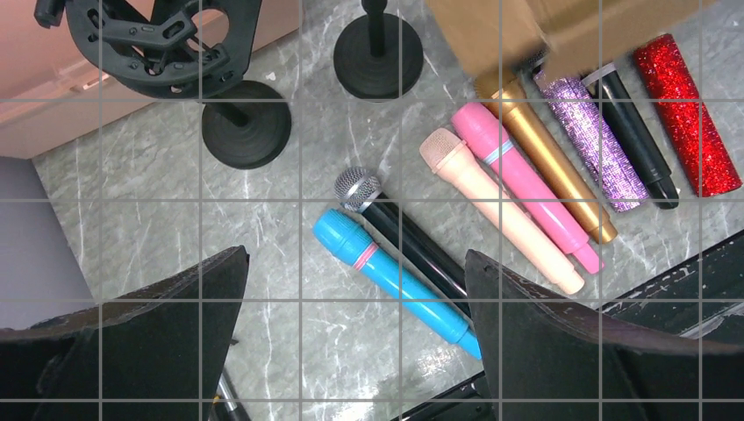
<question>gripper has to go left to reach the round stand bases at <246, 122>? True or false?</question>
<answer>True</answer>
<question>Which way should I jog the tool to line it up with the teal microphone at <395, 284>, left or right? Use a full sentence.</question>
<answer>To grasp the teal microphone at <395, 284>, the jaws have to slide right.</answer>
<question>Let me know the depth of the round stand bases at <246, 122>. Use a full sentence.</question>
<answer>Seen from the camera, the round stand bases at <246, 122> lie at a depth of 45.0 cm.</answer>
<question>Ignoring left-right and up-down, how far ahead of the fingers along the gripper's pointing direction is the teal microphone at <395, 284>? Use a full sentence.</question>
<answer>The forward offset of the teal microphone at <395, 284> from the gripper's fingertips along the approach axis is 12.0 cm.</answer>
